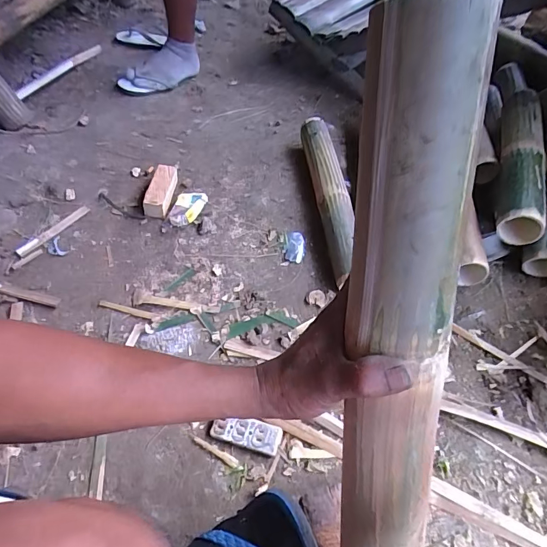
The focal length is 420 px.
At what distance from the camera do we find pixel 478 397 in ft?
2.261

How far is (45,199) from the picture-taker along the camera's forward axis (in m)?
0.962

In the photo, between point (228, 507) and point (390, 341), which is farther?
point (228, 507)

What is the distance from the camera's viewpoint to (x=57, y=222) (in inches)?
36.63

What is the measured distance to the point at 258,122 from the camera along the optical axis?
1.299m

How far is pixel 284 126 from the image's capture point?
124.7cm

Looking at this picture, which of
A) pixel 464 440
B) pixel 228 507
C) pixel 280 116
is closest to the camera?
pixel 228 507

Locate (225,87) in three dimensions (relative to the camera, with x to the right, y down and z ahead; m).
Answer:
(-0.172, -0.662, 1.513)

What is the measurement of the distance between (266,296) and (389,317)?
0.554 metres

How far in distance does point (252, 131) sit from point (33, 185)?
0.606 metres

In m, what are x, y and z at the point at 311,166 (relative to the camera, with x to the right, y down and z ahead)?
(0.091, -0.255, 1.017)

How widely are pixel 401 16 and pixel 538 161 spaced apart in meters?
0.837

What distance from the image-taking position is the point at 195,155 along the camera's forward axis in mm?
1135

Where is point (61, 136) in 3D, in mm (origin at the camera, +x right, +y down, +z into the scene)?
(-563, -361, 1102)

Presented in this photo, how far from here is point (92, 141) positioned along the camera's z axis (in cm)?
107.9

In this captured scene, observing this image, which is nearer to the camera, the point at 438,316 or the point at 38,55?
the point at 438,316

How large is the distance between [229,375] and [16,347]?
146mm

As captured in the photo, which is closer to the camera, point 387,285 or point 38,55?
point 387,285

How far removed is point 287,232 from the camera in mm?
933

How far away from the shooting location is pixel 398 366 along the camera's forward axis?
10.07 inches

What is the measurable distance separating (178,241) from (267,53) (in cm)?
127.6

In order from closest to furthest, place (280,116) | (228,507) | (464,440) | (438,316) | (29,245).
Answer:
(438,316)
(228,507)
(464,440)
(29,245)
(280,116)

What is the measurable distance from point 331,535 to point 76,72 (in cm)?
150.7
